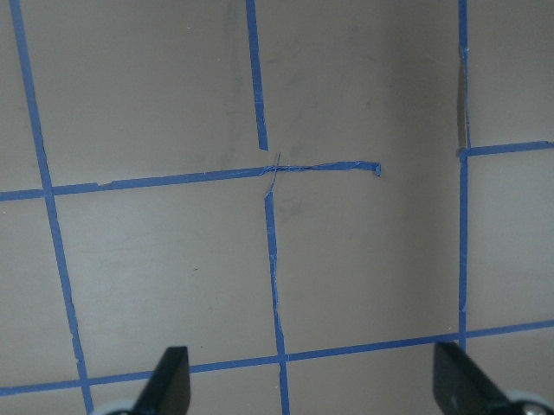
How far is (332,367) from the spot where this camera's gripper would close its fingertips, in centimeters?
39.1

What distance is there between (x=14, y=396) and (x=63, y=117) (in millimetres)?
348

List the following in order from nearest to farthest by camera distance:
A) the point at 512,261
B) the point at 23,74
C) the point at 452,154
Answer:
the point at 23,74
the point at 452,154
the point at 512,261

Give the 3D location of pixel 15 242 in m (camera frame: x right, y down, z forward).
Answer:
(-0.299, 0.038, 0.455)

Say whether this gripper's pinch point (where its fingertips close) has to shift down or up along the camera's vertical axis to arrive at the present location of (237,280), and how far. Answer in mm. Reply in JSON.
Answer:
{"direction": "down", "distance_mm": 29}

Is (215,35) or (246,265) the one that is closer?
(215,35)

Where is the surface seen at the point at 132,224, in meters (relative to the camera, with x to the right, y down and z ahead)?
(-0.167, 0.018, 0.462)

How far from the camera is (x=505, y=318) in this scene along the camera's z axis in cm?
52.4

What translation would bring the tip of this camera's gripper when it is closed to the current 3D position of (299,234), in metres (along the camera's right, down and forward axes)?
(0.013, -0.027, 0.319)

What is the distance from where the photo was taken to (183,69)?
0.434 meters

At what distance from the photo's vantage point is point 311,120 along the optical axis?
0.455 metres

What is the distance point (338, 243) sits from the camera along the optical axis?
0.486m

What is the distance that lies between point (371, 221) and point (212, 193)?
0.192m

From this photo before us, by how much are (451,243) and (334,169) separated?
17.6 centimetres

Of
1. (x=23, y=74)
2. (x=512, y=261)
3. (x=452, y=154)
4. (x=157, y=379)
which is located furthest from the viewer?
(x=512, y=261)

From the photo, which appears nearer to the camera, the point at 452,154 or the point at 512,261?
the point at 452,154

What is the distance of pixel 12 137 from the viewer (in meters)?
0.433

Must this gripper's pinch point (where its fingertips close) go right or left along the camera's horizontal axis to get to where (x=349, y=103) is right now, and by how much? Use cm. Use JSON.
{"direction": "right", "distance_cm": 6.8}

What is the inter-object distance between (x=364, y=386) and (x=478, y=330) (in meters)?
0.166

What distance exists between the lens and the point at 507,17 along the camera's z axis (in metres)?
0.450

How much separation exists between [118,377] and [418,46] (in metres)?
0.530

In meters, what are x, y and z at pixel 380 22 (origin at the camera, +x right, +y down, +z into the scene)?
(0.112, -0.205, 0.441)

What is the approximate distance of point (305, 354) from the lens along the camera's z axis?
511mm

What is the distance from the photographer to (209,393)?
1.676 feet

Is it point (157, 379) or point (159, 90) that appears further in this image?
point (159, 90)

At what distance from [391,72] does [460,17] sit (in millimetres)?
96

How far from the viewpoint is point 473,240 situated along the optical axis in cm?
49.9
